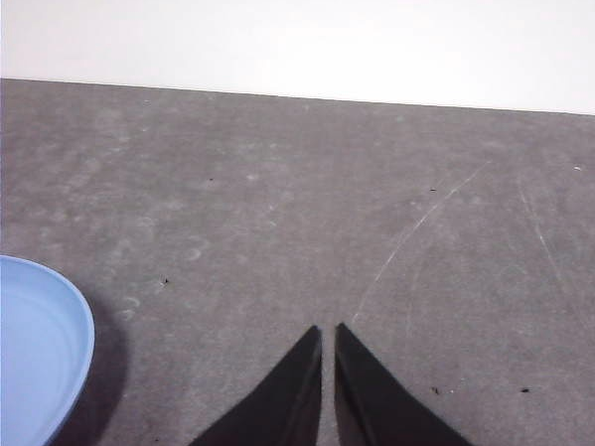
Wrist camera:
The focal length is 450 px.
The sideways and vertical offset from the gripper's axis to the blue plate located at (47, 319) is 16cm left and 7cm down.
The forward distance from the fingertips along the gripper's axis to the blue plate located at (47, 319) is 12cm.
